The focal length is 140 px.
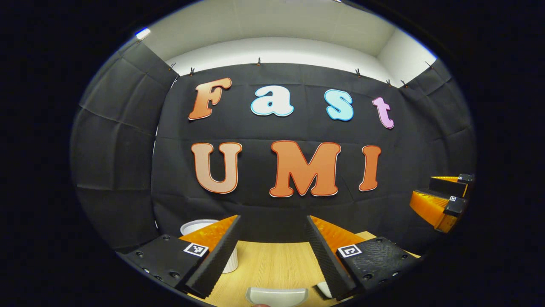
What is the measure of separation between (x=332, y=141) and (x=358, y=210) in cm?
36.3

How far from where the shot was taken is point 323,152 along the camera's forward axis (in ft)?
1.541

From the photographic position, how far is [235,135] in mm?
486

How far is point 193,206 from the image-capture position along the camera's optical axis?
0.457 m

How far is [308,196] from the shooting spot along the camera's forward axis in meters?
0.463

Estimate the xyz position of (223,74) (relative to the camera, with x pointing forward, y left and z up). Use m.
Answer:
(0.523, 0.236, 0.445)

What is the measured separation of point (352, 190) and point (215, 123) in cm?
63.0

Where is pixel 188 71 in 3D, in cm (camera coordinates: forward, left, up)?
(55.7, 50.7, 57.8)

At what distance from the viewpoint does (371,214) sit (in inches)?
17.88

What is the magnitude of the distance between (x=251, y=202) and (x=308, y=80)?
2.048ft

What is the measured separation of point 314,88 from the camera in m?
0.501

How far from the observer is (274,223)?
0.466m

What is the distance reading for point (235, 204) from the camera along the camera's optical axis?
468 millimetres

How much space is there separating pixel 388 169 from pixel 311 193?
41.6cm

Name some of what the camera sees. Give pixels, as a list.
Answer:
- pale dustpan (276, 295)
- worktop (272, 265)
